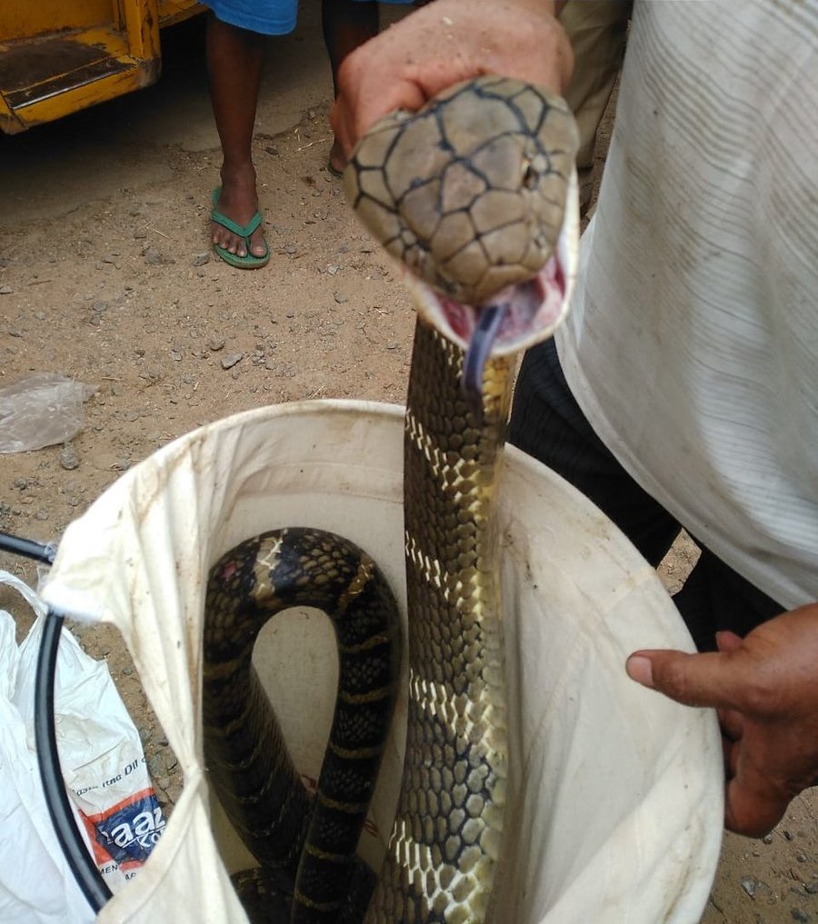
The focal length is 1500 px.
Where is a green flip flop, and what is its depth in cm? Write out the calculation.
Pixel: (240, 233)
Endpoints: (213, 192), (257, 269)
Size in pixels = sqrt((257 - 213)**2 + (269 - 192)**2) = 89 px
Physical size ~ 16.4 cm
Depth = focal length * physical size / size in pixels = 1500 * 16.4 / 89 = 276.4 cm
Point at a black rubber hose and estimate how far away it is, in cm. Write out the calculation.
Pixel: (54, 771)
Endpoints: (45, 616), (95, 913)
Size in pixels = sqrt((95 - 45)**2 + (913 - 616)**2) = 301 px
Physical size ~ 26.7 cm
Depth = focal length * physical size / size in pixels = 1500 * 26.7 / 301 = 133.1 cm
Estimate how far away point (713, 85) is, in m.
1.368
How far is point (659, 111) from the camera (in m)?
1.418
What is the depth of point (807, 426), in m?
1.411
